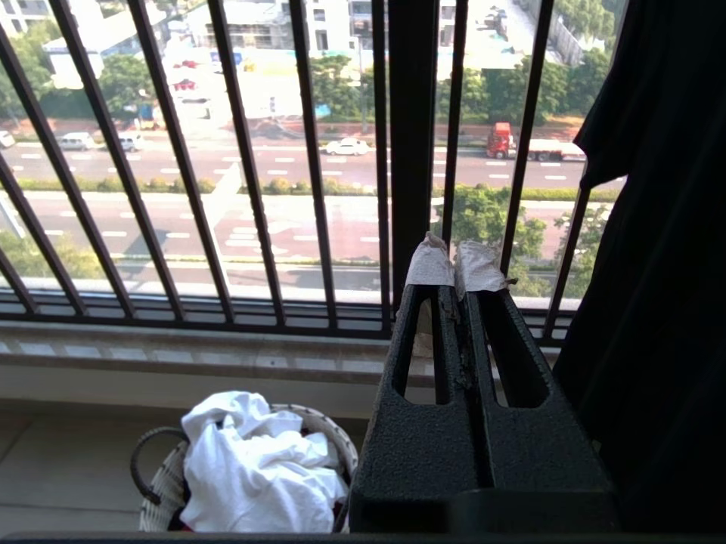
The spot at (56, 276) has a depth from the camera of 48.9 in.
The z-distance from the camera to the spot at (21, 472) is 54.0 in.
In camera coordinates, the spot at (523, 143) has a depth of 34.2 in.
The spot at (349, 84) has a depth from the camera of 34.6 in.
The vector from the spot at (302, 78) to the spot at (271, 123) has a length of 4.7 in.
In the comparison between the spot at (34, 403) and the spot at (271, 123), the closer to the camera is the spot at (271, 123).
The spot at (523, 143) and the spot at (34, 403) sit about 58.0 in from each other.
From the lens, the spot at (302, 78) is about 33.9 in away.
